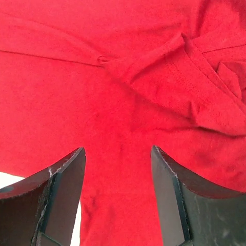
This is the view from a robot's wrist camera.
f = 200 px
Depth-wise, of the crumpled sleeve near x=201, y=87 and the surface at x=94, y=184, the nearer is the crumpled sleeve near x=201, y=87.
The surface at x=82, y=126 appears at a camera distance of 11 inches.
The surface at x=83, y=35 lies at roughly 11 inches from the camera.
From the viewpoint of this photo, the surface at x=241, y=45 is 8 inches away.
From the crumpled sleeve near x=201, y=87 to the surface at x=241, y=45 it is 2 inches.
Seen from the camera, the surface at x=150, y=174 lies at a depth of 10 inches.
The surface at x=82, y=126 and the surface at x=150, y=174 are 4 inches apart.
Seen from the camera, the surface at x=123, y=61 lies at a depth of 9 inches.
